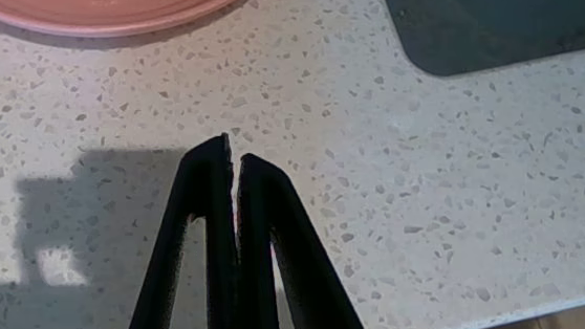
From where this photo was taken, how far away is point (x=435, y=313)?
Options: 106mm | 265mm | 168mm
265mm

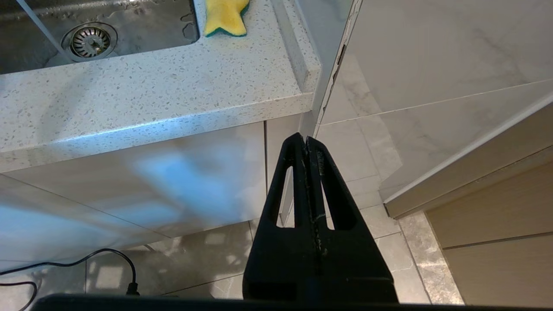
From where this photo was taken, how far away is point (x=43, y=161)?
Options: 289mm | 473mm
289mm

